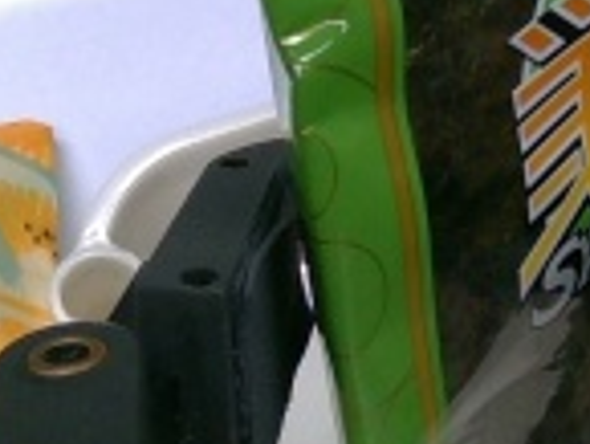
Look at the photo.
* **depth at the surface at x=457, y=87:** 8 cm
* **Euclidean distance the surface at x=498, y=340 to the surface at x=494, y=258:** 1 cm
* **the surface at x=551, y=384 to the surface at x=457, y=87 dist:** 4 cm
* **the surface at x=181, y=389 range from camera:** 8 cm
